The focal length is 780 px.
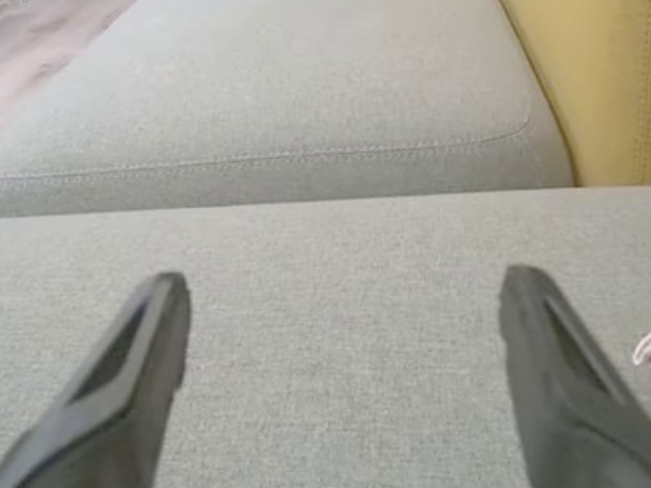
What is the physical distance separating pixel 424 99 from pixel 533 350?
0.62 metres

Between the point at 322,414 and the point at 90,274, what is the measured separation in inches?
7.42

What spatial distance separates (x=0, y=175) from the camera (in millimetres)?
701

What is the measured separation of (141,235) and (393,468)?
25.5 centimetres

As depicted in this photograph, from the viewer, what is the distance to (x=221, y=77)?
2.453 ft

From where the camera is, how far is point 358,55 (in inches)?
30.17

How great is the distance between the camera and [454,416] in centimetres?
29.9

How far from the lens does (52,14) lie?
271.2 cm

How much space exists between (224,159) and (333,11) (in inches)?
13.08

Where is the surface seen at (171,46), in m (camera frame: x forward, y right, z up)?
(0.857, -0.170, 0.219)

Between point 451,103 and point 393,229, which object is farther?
point 451,103

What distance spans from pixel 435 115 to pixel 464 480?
0.45m

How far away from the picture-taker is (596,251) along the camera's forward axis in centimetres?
39.4

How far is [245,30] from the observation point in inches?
34.71

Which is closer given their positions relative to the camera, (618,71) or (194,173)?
(618,71)

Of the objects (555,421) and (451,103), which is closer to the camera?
(555,421)

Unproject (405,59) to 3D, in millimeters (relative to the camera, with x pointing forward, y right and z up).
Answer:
(755, 79, 181)

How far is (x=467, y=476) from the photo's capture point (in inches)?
10.78

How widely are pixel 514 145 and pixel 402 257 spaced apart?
0.956ft

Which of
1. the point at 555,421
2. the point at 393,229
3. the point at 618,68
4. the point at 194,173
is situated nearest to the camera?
the point at 555,421

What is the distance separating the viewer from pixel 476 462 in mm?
279

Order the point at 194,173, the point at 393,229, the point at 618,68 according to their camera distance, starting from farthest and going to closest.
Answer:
the point at 194,173 > the point at 618,68 > the point at 393,229

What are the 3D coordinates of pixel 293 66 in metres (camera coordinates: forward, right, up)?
(0.756, -0.031, 0.173)
